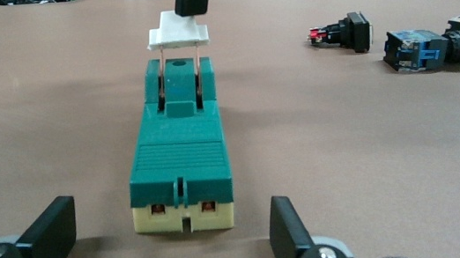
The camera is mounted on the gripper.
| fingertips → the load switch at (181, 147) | 36 millimetres |
